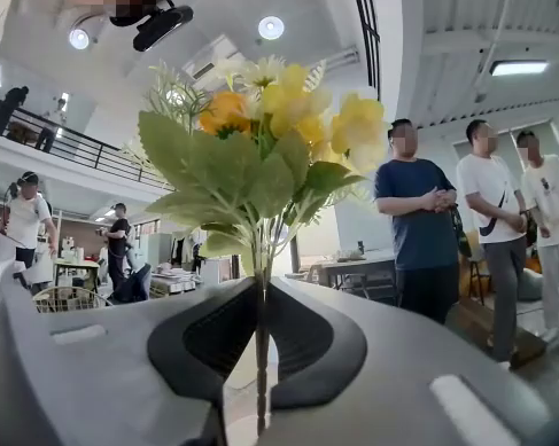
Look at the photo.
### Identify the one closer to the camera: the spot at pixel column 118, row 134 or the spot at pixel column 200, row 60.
spot at pixel column 200, row 60

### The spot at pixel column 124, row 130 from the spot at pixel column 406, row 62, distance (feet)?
20

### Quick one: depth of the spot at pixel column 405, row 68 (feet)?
3

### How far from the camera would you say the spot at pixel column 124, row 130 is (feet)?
11

